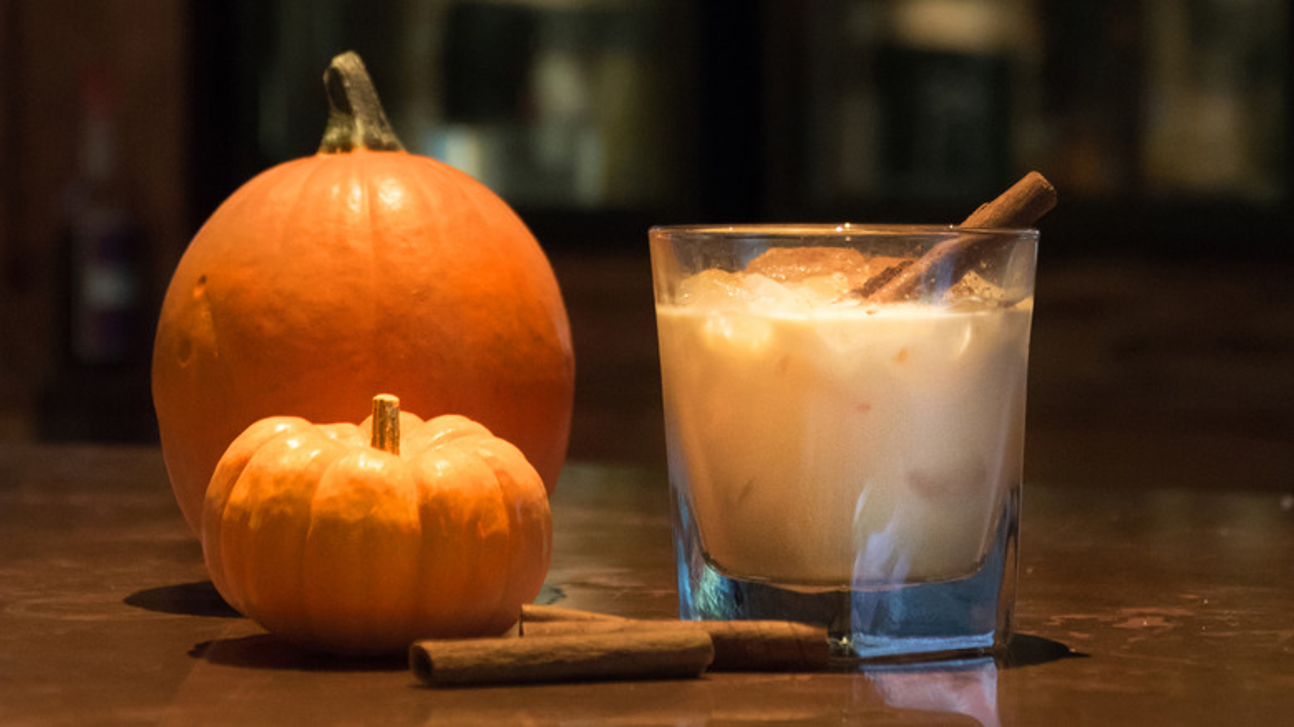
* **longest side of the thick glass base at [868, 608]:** 0.077 meters
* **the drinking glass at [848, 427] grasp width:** 0.085 meters
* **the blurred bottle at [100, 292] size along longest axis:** 0.252 meters
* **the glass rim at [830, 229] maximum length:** 0.089 meters
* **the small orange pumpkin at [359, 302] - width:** 0.110 meters
